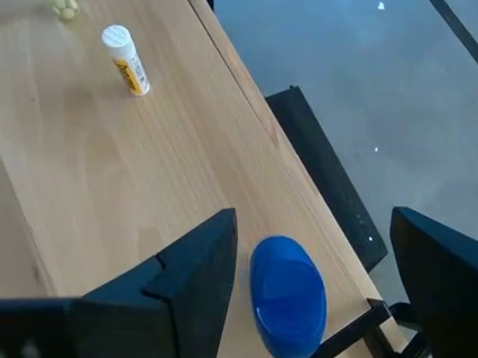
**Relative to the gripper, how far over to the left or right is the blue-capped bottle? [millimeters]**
left: 8 mm

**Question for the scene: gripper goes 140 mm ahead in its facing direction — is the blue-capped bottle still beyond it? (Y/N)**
N

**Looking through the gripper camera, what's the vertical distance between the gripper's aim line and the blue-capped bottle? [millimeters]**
down: 77 mm

